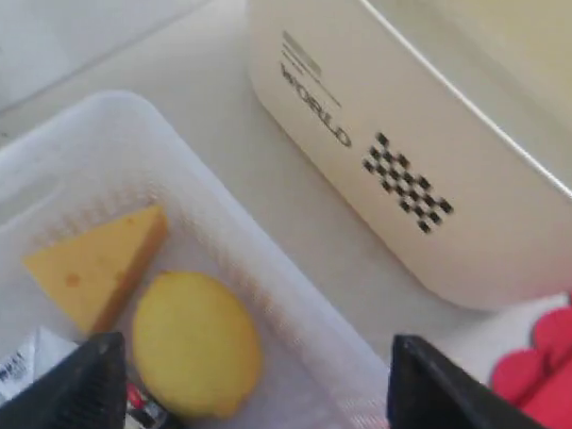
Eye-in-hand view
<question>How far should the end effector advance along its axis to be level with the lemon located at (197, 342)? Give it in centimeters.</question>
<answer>8.8 centimeters</answer>
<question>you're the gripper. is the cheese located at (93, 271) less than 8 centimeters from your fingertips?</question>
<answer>no</answer>
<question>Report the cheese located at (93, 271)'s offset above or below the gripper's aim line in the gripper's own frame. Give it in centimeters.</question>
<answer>3.1 centimeters down</answer>
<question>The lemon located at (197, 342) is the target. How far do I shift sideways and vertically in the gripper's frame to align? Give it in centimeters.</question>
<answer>2.6 centimeters left, then 4.8 centimeters down</answer>
